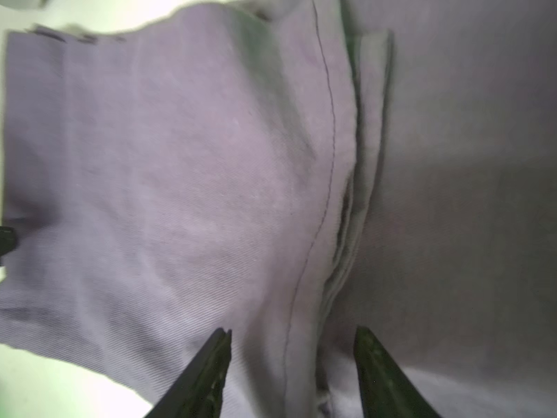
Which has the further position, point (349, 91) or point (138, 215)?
point (138, 215)

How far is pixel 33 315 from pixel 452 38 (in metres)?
0.300

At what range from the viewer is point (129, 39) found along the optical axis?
166 millimetres

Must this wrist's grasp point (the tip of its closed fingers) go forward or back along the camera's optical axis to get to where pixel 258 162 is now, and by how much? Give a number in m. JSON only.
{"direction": "forward", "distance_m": 0.023}

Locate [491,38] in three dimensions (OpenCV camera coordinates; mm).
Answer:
(100, -74, 103)

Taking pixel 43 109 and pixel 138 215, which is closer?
pixel 138 215

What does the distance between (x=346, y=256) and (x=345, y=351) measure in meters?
0.047

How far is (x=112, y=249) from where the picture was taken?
16.0 centimetres

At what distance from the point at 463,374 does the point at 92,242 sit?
0.737 ft

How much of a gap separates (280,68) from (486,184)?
0.369 feet

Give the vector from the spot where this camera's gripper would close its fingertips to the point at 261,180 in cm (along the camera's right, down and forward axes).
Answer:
(-1.5, -6.3, 2.4)

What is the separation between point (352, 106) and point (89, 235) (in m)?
0.187

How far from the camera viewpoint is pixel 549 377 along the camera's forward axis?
9.1cm

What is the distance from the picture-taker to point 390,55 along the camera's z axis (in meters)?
0.116

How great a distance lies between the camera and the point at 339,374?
0.405ft

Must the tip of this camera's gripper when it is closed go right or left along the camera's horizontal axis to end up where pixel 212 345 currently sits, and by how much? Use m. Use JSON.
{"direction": "left", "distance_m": 0.029}

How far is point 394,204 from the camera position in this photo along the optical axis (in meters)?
0.117

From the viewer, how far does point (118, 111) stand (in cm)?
16.4

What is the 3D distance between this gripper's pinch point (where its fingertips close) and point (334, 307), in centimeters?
3.7

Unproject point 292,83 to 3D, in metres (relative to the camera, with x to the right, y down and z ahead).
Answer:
(0.008, -0.060, 0.120)

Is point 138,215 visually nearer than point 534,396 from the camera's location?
No

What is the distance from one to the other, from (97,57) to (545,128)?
26.8 centimetres

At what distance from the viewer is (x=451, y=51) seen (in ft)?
0.355

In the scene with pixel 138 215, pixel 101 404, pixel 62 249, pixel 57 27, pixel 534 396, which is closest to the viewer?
pixel 534 396

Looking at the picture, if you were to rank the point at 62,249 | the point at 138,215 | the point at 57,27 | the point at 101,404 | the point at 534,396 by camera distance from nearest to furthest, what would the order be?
the point at 534,396 → the point at 138,215 → the point at 62,249 → the point at 101,404 → the point at 57,27

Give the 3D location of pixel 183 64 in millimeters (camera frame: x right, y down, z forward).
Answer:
(-53, -76, 134)

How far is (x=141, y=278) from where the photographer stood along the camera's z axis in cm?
14.8
